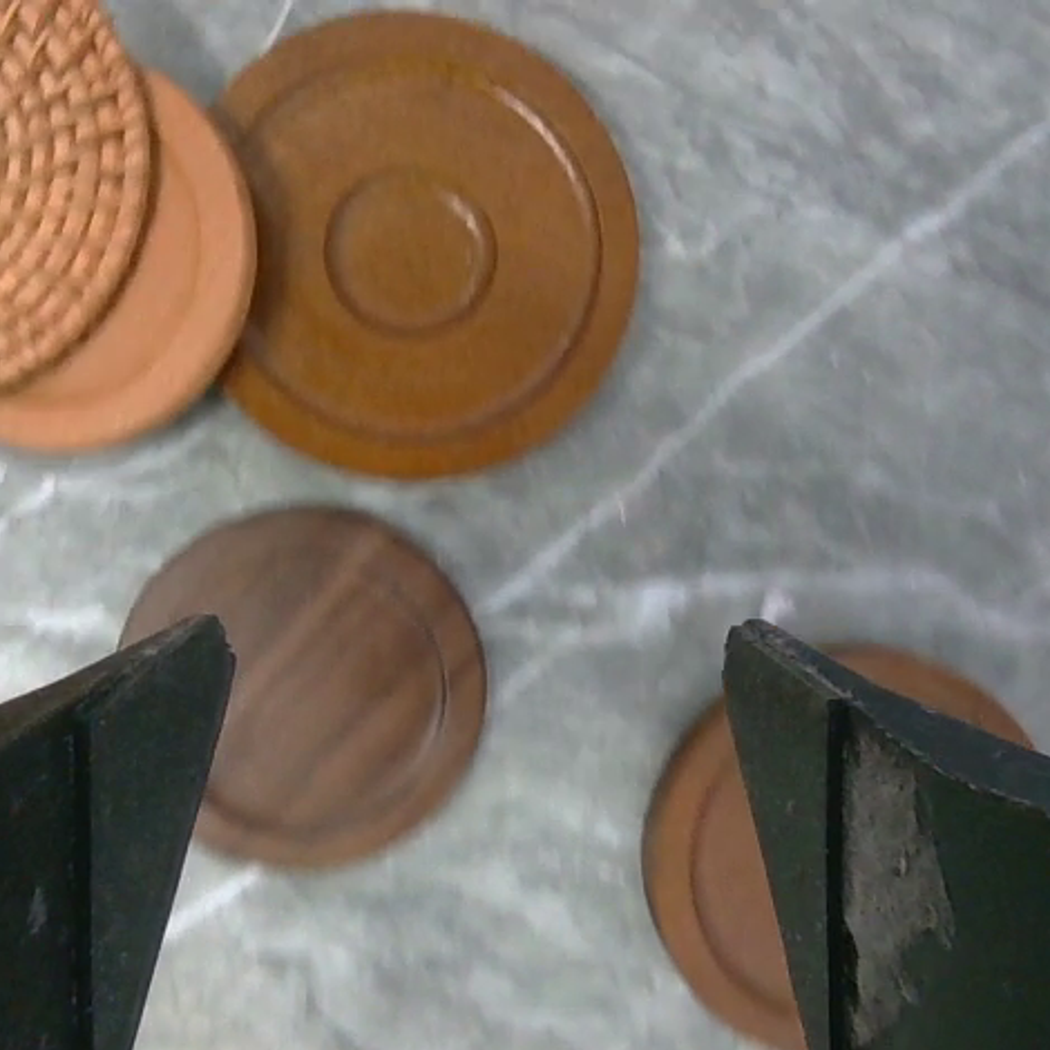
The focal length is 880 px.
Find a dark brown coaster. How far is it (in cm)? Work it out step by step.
Pixel: (360, 682)
Edges: (250, 517), (381, 844)
Apparent span = √((381 − 250)² + (844 − 517)²) = 352 px
Real span ≈ 8.6 cm
Distance from the camera = focal length × real span ÷ apparent span = 880 × 8.6 ÷ 352 = 21.5 cm
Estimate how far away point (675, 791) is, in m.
0.219
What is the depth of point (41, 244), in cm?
19.0
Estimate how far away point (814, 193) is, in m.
0.224
